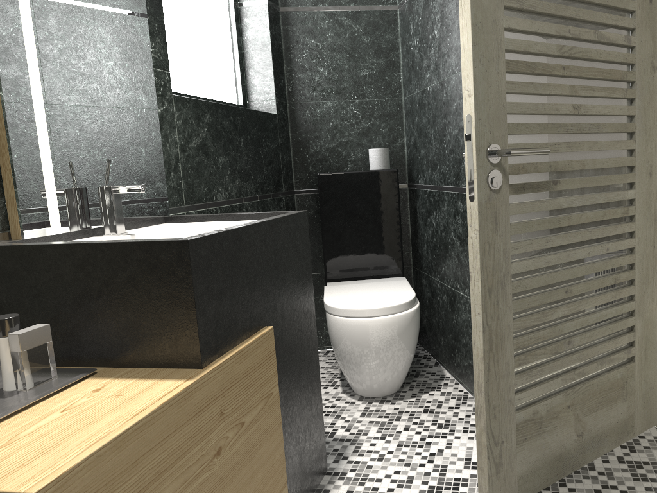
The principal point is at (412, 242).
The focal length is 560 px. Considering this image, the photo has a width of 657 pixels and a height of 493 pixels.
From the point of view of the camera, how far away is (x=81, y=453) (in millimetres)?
987

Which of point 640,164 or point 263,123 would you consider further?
point 263,123

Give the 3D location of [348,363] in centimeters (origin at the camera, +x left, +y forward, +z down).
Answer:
(32, 280, 61)

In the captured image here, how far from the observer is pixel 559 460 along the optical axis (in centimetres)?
210

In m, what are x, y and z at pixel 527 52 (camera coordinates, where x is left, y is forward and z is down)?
(-0.38, 1.85, -0.62)

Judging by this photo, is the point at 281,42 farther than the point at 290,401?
Yes

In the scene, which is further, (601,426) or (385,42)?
(385,42)

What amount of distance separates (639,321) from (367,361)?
49.8 inches

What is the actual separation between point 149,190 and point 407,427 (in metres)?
1.51

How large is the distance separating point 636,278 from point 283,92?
7.68ft

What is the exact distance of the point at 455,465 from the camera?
7.39 ft

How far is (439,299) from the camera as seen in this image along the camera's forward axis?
129 inches

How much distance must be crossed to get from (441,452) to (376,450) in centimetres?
28

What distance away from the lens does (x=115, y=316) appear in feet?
4.62

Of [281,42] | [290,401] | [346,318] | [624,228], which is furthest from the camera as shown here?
[281,42]

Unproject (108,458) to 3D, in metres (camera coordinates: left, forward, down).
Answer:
(0.56, 1.03, 0.40)

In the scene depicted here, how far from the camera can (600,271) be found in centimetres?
216

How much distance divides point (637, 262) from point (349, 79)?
2.14 meters

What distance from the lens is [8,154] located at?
153 centimetres

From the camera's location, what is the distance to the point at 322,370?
339cm

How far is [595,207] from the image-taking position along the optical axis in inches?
84.3

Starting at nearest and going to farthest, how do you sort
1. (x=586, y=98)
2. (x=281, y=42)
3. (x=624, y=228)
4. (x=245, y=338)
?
(x=245, y=338)
(x=586, y=98)
(x=624, y=228)
(x=281, y=42)

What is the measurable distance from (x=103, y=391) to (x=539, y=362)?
54.2 inches
